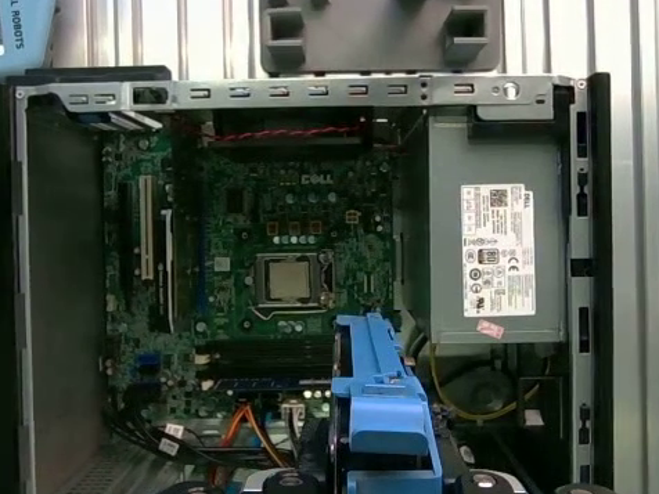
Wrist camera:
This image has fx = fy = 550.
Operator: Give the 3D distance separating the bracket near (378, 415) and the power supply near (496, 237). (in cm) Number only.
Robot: 21.7
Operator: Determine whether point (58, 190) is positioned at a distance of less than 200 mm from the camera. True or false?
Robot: False.
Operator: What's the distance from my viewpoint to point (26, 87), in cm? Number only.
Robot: 31.3
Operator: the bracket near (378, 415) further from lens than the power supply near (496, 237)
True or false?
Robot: False.
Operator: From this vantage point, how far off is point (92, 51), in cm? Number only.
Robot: 47.3
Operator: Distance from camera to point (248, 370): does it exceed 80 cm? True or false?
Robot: False.
